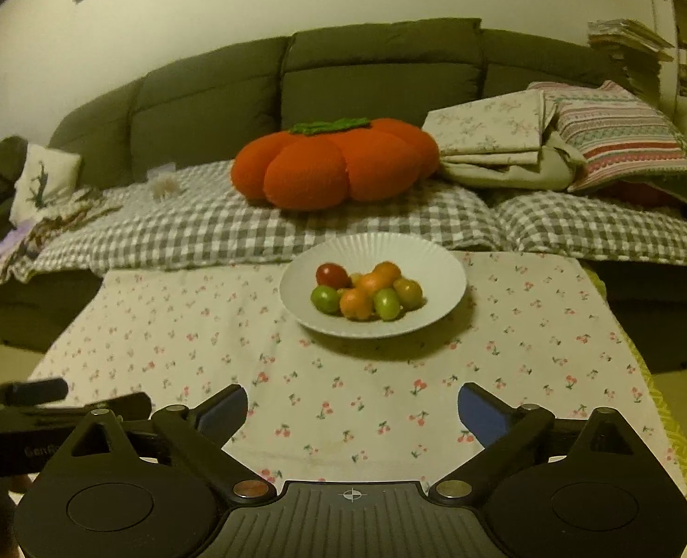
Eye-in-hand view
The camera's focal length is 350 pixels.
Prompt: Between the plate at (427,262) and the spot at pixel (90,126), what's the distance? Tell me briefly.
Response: They're about 137.4cm apart.

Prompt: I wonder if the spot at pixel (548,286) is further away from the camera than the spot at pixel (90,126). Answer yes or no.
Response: no

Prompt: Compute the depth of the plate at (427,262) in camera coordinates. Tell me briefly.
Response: The plate at (427,262) sits about 42.8cm away.

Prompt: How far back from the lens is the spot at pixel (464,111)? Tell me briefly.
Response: About 69.8cm.

